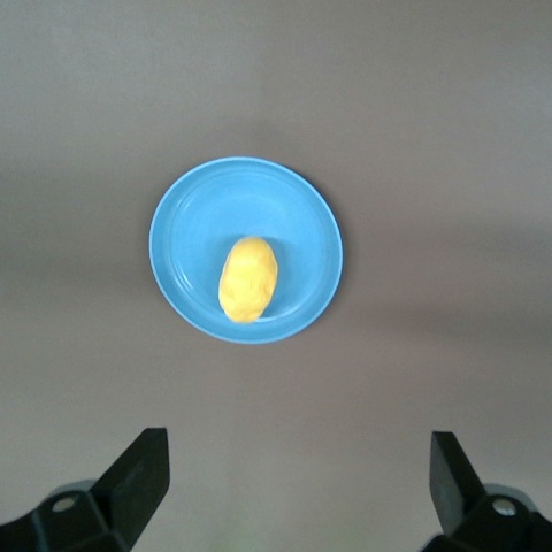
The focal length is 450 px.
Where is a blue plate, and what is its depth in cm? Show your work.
Pixel: (229, 200)
Endpoints: (150, 250), (342, 250)
Span in the image = 342 − 150 = 192 px
Real span ≈ 20.0 cm
Depth = focal length × real span / span in the image = 450 × 20.0 / 192 = 46.9 cm
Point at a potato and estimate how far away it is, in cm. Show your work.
Pixel: (252, 269)
Endpoints: (238, 323), (259, 238)
Span in the image = √((259 − 238)² + (323 − 238)²) = 88 px
Real span ≈ 8.8 cm
Depth = focal length × real span / span in the image = 450 × 8.8 / 88 = 45.0 cm
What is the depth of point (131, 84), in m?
0.43
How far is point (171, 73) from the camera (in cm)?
42.6
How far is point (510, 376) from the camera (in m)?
0.52
